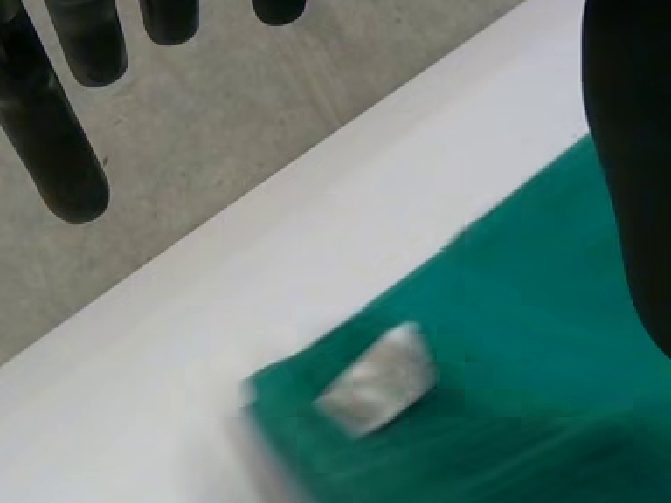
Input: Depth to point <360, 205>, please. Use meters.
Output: Maybe 0.453m.
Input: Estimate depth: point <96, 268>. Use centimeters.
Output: 63.9cm.
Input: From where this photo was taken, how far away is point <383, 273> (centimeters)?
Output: 34.7cm from the camera.
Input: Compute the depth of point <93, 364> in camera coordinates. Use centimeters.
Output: 47.6cm, roughly.
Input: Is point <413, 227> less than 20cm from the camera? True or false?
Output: False.
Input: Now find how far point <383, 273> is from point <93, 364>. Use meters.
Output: I'd say 0.244m.
